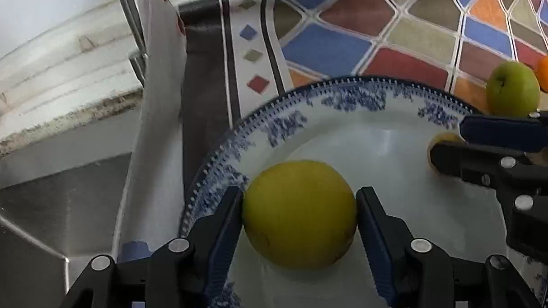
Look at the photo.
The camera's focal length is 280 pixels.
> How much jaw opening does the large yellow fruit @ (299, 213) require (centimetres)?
~4.5 centimetres
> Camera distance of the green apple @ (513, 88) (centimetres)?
~15.8 centimetres
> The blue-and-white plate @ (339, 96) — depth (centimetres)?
~18.4 centimetres
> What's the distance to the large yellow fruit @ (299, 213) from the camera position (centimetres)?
~9.5 centimetres
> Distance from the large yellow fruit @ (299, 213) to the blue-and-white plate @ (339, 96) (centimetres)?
~10.5 centimetres
